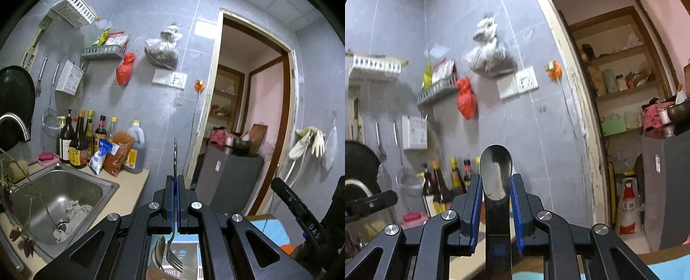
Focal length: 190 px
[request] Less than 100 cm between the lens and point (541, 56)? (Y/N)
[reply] Y
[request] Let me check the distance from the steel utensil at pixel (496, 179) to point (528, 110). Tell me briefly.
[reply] roughly 60.7 cm
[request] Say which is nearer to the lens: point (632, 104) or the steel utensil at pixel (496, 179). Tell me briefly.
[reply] It's the steel utensil at pixel (496, 179).
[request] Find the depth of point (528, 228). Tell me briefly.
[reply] Depth: 7.9 cm.
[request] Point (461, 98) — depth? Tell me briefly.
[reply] Depth: 76.5 cm.
